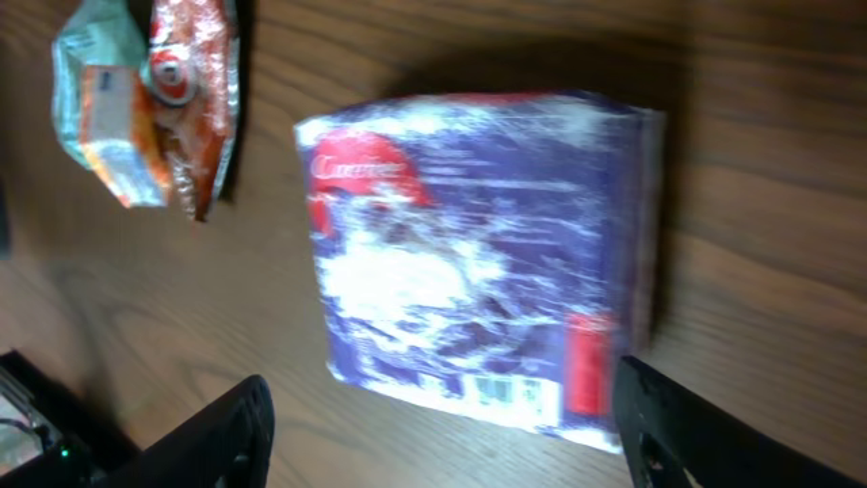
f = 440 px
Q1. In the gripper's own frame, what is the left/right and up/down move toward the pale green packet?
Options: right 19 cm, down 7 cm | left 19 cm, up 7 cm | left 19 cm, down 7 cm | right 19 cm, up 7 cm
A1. left 19 cm, up 7 cm

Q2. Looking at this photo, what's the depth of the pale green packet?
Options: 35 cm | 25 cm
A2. 25 cm

